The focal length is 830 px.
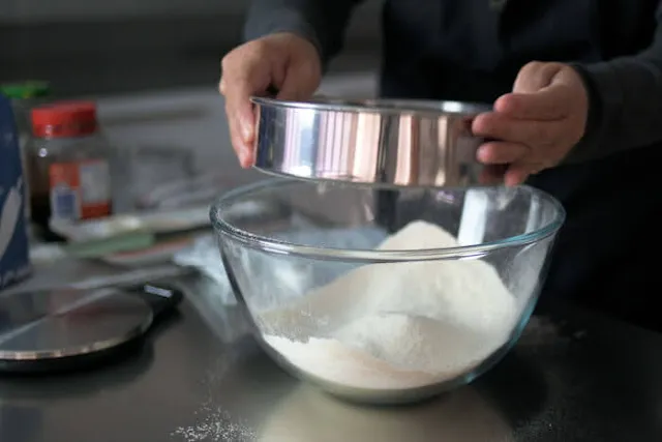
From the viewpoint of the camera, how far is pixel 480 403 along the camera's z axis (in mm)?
552

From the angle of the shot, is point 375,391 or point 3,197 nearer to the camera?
point 375,391

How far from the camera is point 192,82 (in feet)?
5.60

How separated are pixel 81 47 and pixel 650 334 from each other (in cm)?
127

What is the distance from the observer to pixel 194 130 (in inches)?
66.2

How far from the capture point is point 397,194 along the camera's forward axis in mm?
756

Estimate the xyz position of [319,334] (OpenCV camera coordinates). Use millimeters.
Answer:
(-8, 74, 544)

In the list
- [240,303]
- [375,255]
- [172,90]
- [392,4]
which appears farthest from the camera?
[172,90]

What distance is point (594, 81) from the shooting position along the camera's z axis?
1.97ft

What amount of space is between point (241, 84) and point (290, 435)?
0.29m

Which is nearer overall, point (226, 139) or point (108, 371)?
point (108, 371)

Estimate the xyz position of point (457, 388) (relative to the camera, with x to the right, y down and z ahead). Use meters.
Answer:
(0.09, 0.11, 0.57)

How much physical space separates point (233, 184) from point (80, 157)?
0.25 metres

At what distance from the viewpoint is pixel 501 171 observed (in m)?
0.53

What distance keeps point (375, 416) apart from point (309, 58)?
1.09 ft

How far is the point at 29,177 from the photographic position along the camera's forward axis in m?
0.97

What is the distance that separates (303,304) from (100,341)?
0.48ft

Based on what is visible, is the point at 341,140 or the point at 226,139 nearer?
the point at 341,140

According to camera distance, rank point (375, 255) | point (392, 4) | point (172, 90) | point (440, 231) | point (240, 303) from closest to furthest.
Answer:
point (375, 255), point (240, 303), point (440, 231), point (392, 4), point (172, 90)

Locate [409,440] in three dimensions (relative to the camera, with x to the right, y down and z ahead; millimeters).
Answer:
(47, 132, 500)

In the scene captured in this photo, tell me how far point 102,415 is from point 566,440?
11.3 inches

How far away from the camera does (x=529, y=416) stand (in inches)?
21.0

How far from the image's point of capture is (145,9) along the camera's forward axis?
5.32 feet
